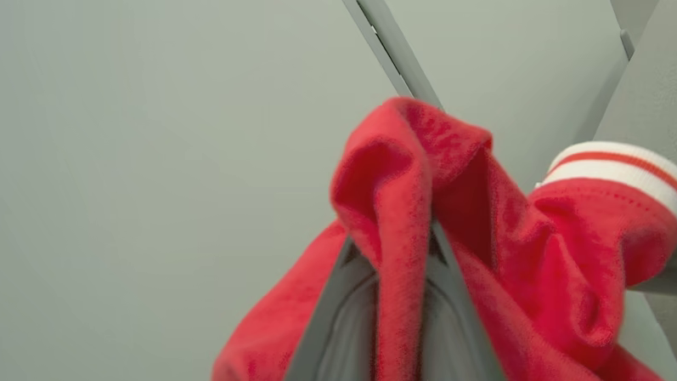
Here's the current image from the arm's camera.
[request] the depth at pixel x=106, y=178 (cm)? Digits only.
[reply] 46.7
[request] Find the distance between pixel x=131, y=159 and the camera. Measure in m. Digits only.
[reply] 0.482
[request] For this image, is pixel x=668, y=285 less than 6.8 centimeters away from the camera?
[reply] no
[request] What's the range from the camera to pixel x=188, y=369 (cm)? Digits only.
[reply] 50.7
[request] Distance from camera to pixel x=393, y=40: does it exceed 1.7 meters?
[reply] no
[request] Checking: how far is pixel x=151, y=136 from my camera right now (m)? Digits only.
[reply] 0.497
